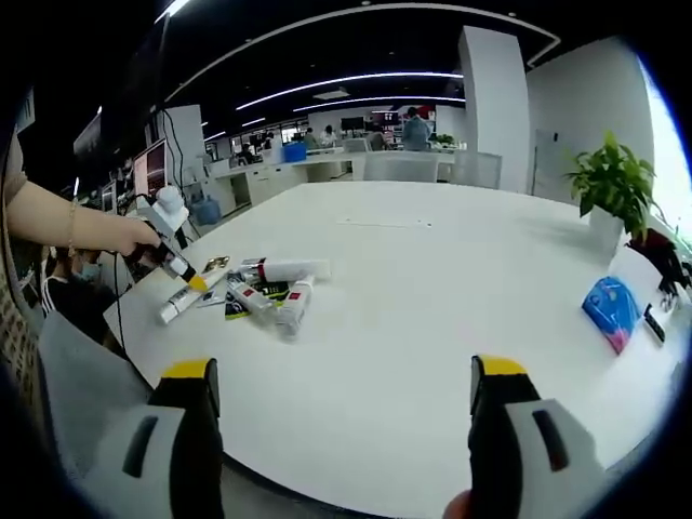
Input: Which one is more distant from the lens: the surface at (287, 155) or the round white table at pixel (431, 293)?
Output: The surface at (287, 155)
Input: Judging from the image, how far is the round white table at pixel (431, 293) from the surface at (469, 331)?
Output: Around 3.6 inches
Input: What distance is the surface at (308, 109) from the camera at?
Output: Around 202.0 inches
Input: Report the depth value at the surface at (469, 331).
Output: Around 10.0 inches
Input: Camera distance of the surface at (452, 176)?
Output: Around 61.9 inches
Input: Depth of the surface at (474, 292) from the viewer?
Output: Around 12.6 inches
